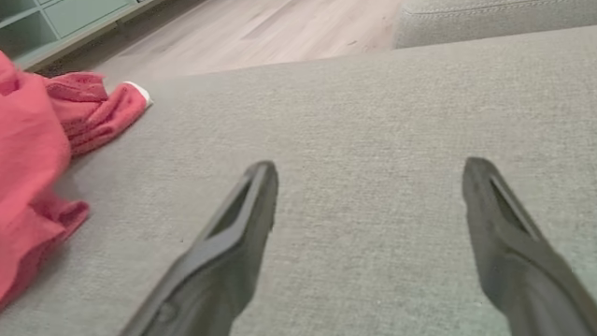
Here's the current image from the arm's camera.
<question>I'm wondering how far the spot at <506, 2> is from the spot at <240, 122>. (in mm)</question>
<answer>344 mm.</answer>
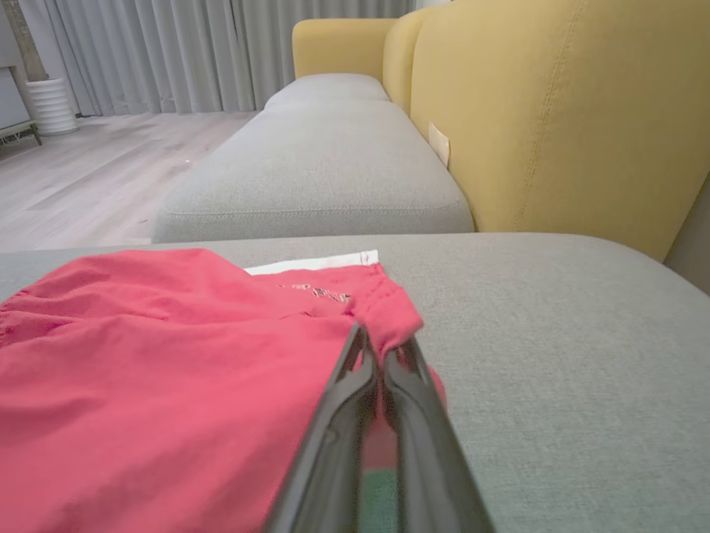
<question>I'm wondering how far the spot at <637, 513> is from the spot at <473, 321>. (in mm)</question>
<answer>151 mm.</answer>
